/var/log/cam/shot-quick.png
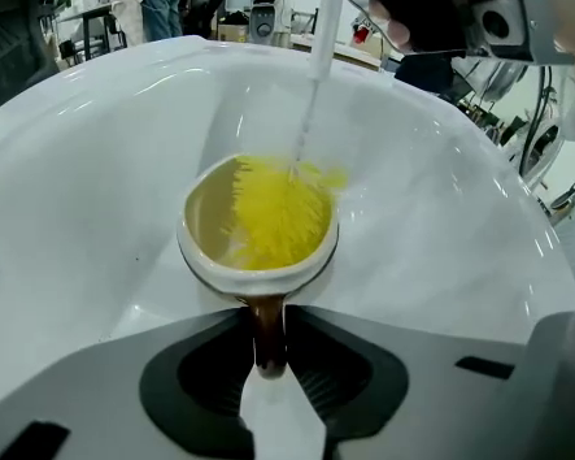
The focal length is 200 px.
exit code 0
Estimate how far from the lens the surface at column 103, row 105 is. 8.3 cm
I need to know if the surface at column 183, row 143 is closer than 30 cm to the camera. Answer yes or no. yes
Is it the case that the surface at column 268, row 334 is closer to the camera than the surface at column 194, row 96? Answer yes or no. yes
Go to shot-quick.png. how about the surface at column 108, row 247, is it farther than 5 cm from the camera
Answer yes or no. yes
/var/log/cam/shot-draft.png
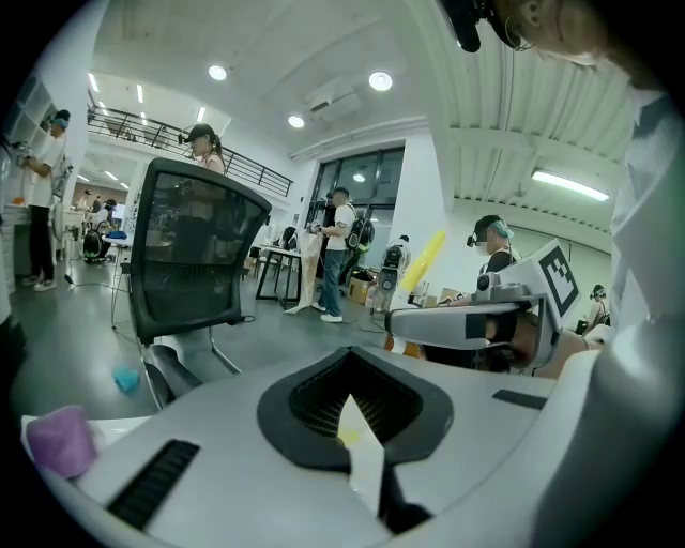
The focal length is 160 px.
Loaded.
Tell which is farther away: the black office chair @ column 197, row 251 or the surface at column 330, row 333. the surface at column 330, row 333
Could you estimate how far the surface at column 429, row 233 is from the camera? 337.2 cm
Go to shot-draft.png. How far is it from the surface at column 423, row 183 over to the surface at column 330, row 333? 392.5 cm
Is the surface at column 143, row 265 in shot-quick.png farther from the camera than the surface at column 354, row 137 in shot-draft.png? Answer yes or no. no
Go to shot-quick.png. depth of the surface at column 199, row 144 16.9 cm
